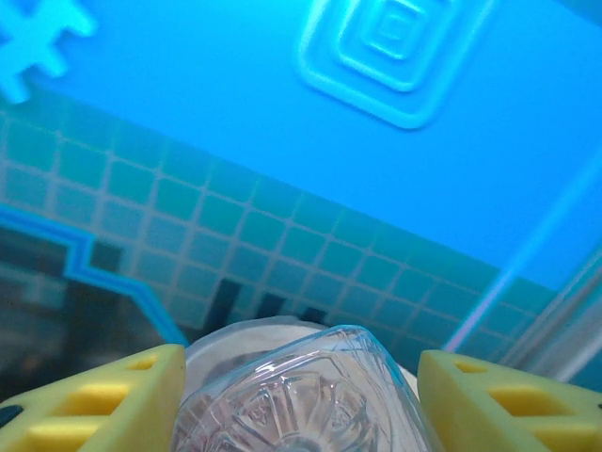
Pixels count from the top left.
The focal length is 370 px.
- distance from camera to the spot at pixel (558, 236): 32.7cm
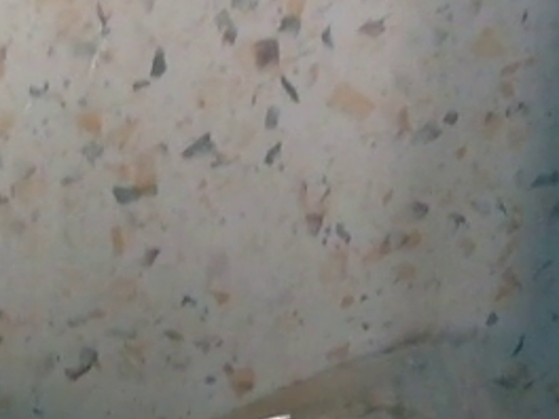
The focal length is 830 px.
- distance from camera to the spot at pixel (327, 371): 10.5cm
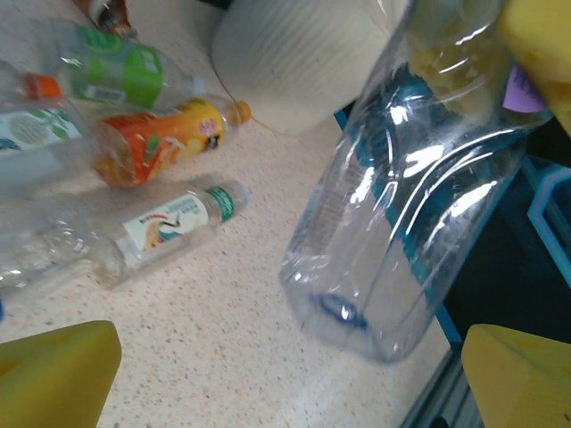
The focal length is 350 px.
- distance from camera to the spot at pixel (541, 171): 55.6cm
